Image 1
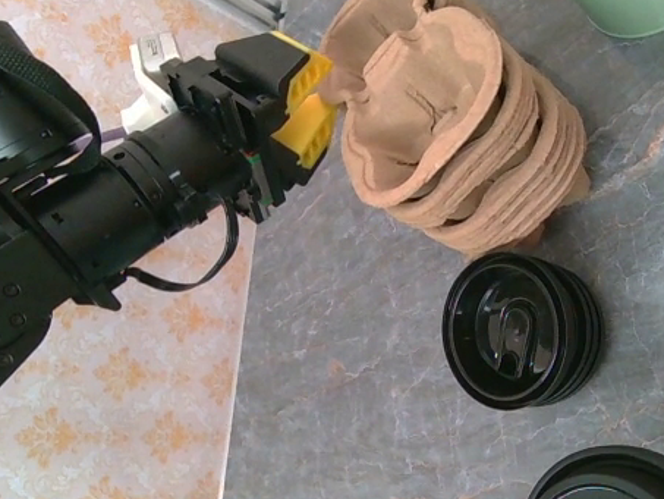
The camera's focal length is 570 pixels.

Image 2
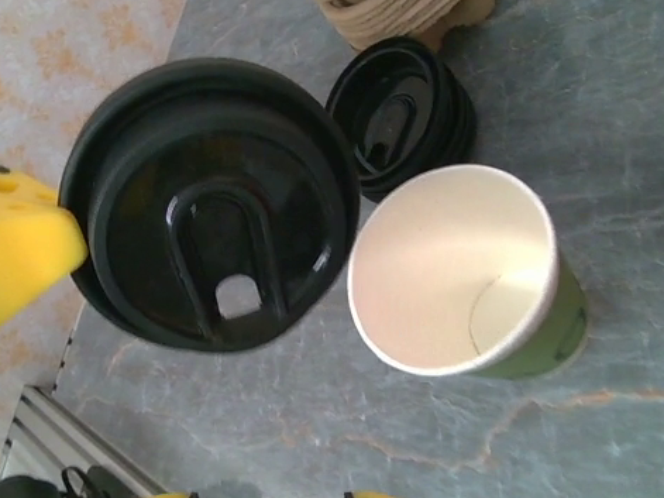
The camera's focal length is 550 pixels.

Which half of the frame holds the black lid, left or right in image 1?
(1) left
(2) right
2
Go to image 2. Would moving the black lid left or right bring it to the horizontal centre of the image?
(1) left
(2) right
2
